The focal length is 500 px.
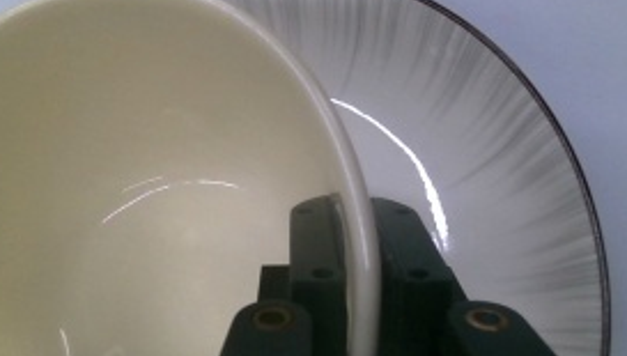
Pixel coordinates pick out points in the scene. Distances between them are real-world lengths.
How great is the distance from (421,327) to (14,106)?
0.091 metres

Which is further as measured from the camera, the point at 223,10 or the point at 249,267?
the point at 249,267

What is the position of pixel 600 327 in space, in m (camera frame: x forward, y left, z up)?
(0.105, -0.061, -0.032)

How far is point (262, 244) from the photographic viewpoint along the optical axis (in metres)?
0.128

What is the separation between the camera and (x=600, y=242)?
0.107 meters

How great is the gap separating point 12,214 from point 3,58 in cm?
4.2

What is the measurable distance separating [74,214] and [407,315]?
0.319 ft

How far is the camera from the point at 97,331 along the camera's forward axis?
126 mm

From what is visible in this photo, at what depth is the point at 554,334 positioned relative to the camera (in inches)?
4.45

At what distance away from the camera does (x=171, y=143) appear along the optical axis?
0.125m

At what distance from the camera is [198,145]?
125 millimetres

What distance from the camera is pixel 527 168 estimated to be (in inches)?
4.80

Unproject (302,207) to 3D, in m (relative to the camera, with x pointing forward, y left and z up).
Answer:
(0.096, 0.002, -0.006)

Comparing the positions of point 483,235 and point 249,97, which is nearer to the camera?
point 249,97

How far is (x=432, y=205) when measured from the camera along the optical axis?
13.9 cm

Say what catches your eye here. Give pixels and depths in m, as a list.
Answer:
- plate (474,150): 0.133 m
- bowl (49,244): 0.128 m
